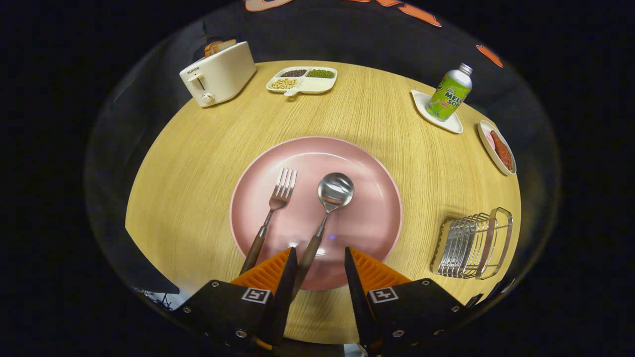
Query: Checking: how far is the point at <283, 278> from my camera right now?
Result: Roughly 3.7 in.
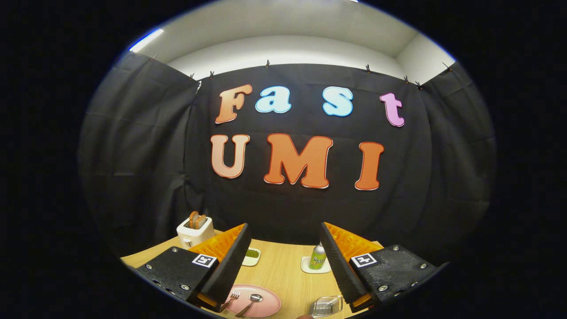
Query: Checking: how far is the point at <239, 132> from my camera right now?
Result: Roughly 33.3 in.
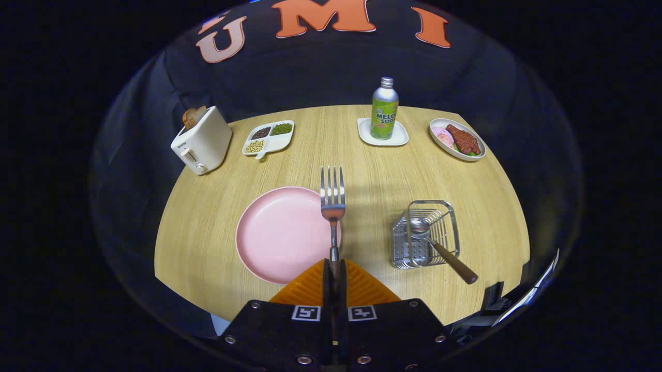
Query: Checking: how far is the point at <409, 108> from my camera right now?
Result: Roughly 21.1 in.
